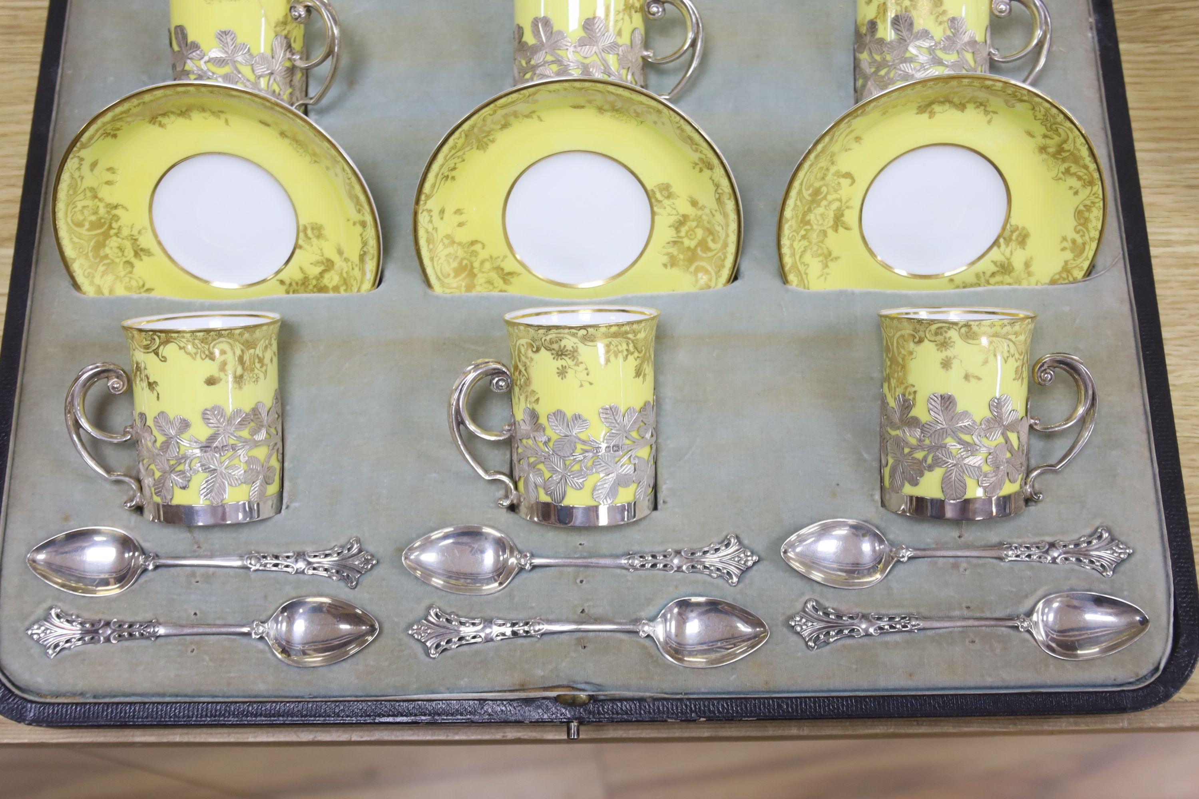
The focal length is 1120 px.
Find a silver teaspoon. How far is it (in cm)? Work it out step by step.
Pixel: (670, 629)
Edges: (411, 629), (767, 633)
Size in pixels = sqrt((767 - 411)^2 + (633 - 629)^2) = 356 px
True size ≈ 9.9 cm
Distance = focal length * true size / size in pixels = 1120 * 9.9 / 356 = 31.1 cm
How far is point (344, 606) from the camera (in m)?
0.317
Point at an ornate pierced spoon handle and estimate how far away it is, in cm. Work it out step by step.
Pixel: (860, 625)
Edges: (788, 623), (1030, 623)
Size in pixels = 1030 - 788 = 242 px
True size ≈ 6.8 cm
Distance = focal length * true size / size in pixels = 1120 * 6.8 / 242 = 31.5 cm
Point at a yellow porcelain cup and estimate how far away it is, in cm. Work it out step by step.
Pixel: (572, 413)
Edges: (572, 308), (572, 526)
Size in pixels = 526 - 308 = 218 px
True size ≈ 5.9 cm
Distance = focal length * true size / size in pixels = 1120 * 5.9 / 218 = 30.3 cm
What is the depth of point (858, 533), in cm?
31.6
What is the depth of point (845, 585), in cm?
31.5
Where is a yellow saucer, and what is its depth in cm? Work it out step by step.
Pixel: (968, 122)
Edges: (783, 204), (1100, 170)
Size in pixels = sqrt((1100 - 783)^2 + (204 - 170)^2) = 319 px
True size ≈ 9.5 cm
Distance = focal length * true size / size in pixels = 1120 * 9.5 / 319 = 33.4 cm
